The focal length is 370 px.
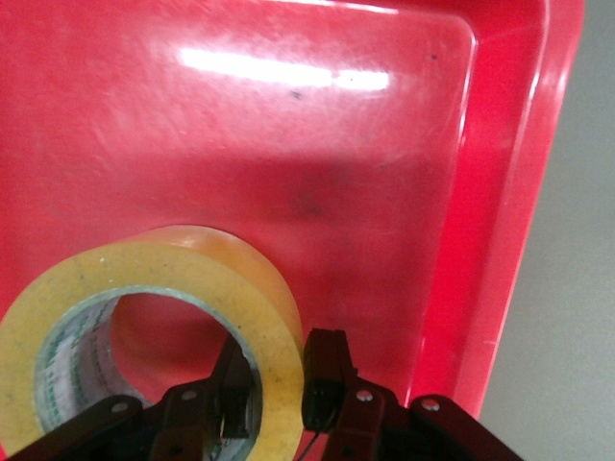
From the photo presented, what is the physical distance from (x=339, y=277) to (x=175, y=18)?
0.132 metres

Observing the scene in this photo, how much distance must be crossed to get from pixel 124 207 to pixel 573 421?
267mm

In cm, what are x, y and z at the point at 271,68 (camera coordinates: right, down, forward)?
(-1.6, -6.8, 15.4)

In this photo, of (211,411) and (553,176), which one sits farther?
(553,176)

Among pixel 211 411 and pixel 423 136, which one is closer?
pixel 211 411

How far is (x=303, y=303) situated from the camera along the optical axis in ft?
0.607

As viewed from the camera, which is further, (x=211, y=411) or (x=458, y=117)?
(x=458, y=117)

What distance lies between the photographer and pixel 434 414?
0.099 meters

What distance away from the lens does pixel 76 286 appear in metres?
0.120

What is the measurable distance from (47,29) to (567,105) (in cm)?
22.1

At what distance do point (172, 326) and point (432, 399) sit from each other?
13.2cm

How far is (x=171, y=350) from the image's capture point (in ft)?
0.626

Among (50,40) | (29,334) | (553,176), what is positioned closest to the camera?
(29,334)

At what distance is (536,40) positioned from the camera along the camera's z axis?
0.426ft

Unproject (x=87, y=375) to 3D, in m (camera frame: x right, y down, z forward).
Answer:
(-0.092, 0.059, 0.152)

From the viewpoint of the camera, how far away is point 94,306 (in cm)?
13.7

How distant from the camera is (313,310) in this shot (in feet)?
0.611

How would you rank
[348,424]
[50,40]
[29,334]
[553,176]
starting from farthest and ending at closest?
[553,176] > [50,40] > [29,334] > [348,424]

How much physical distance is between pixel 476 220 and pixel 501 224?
1.1 centimetres

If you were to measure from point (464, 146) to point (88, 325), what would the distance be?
17.3 centimetres

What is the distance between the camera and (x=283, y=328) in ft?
0.419

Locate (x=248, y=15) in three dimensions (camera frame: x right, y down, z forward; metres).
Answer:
(-0.025, -0.087, 0.149)

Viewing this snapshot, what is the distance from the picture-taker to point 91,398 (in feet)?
0.492
